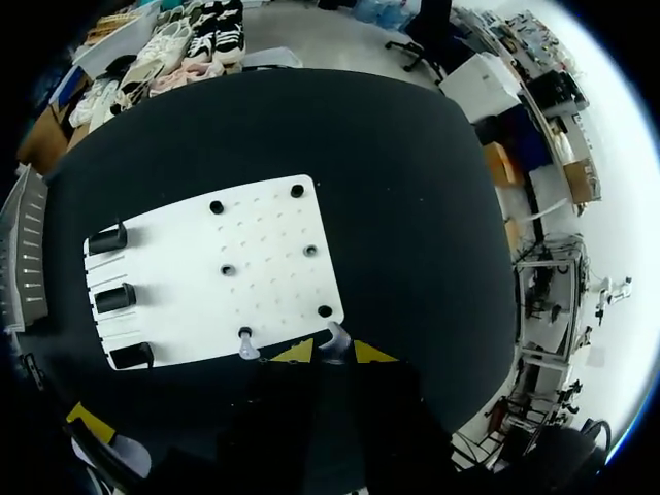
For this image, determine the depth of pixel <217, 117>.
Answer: The camera is separated from pixel <217, 117> by 19.2 cm.
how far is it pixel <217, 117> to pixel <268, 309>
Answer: distance from pixel <217, 117> to pixel <268, 309> is roughly 23.2 cm
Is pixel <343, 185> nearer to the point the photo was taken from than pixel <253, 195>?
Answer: No
